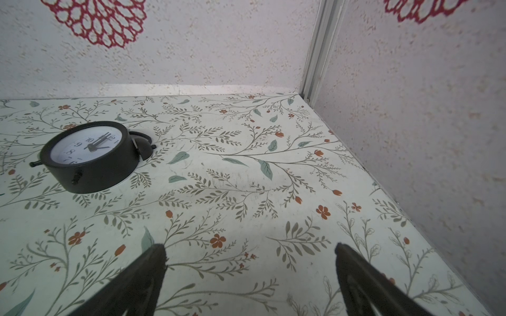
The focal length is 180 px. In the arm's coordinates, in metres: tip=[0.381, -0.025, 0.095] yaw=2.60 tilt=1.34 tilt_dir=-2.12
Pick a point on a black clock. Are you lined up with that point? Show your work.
Black clock: at (92, 163)
Spot straight below the gripper: (245, 300)
Gap right in the image: about -0.171 m
Gap up in the image: about 0.104 m
Image right, in the arm's axes = (cos(yaw), sin(yaw)) = (cos(2.60), sin(2.60)) = (-0.857, 0.516)
Image up, in the arm's axes = (-sin(yaw), cos(yaw)) = (-0.516, -0.857)
Move = gap right * image right + gap up * image up = -0.171 * (-0.857, 0.516) + 0.104 * (-0.516, -0.857) = (0.093, -0.177) m
New position = tip + move = (0.381, -0.025) + (0.093, -0.177) = (0.474, -0.202) m
Length of the move = sqrt(0.093^2 + (-0.177)^2) = 0.200 m
Lined up (within 0.02 m)? 0.200 >= 0.02, so no
